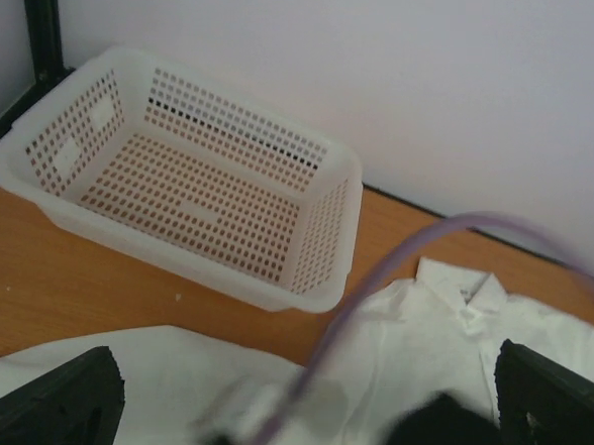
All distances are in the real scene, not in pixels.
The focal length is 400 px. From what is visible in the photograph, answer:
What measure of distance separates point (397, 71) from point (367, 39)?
0.06 meters

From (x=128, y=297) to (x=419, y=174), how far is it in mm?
492

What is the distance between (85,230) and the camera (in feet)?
1.37

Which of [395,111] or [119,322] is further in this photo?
[395,111]

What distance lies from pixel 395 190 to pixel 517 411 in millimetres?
649

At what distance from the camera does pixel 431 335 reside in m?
0.54

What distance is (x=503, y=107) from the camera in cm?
55.6

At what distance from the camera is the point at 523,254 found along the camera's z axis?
29.19 inches

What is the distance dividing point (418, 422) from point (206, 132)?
494mm

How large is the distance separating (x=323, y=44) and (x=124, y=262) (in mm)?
369

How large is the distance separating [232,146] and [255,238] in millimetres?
143

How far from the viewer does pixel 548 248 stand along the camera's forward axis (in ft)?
2.57

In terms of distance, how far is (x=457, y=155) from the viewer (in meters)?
0.63

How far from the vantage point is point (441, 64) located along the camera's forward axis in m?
0.52

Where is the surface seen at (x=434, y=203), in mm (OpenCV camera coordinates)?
(254, -35, 725)

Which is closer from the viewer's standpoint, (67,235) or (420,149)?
(67,235)

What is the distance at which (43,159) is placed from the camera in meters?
0.40

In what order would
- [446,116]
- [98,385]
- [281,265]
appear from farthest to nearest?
[446,116] > [281,265] > [98,385]

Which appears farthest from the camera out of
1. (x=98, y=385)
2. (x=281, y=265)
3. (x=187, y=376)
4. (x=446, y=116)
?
(x=446, y=116)

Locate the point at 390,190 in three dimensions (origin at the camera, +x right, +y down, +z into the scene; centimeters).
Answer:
(16.9, -5.8, 71.3)

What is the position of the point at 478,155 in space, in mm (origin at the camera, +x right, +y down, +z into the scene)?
(290, -107, 627)

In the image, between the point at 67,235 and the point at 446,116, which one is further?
the point at 446,116

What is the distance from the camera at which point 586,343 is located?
0.64 meters
